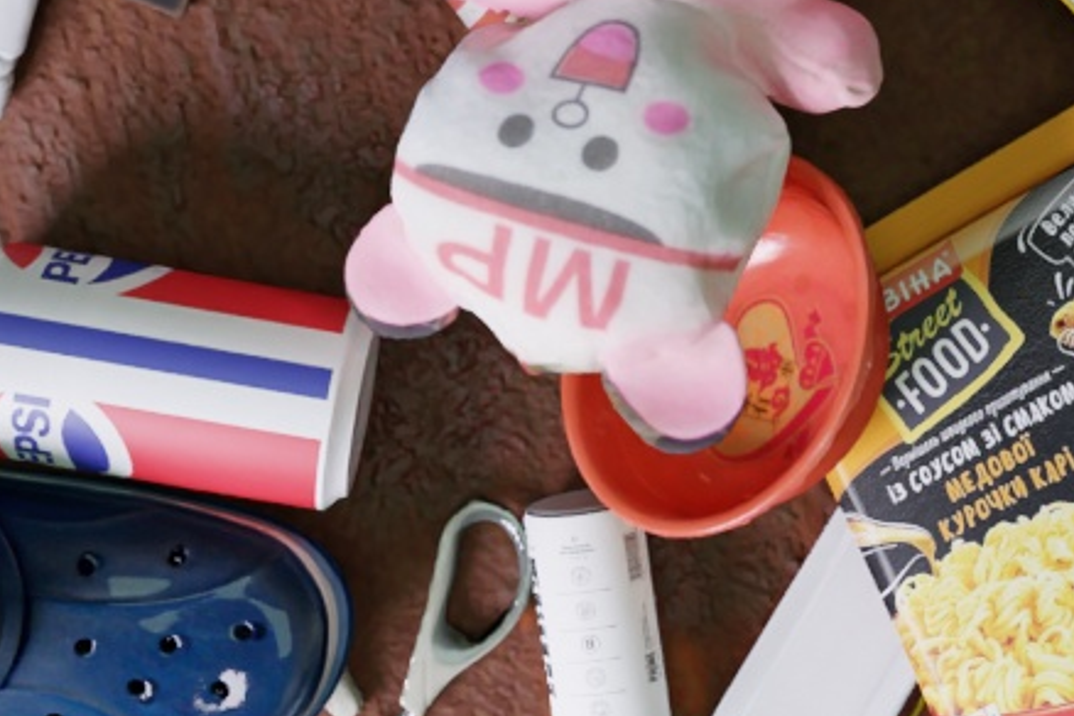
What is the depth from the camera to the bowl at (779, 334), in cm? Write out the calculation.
Edge pixels: (594, 495), (866, 240)
Physical size across the view ~ 12.2 cm
Apparent size = sqrt((866 - 594)**2 + (495 - 240)**2) = 373 px
Focal length ~ 2250 px
Depth = focal length * physical size / apparent size = 2250 * 12.2 / 373 = 73.6 cm
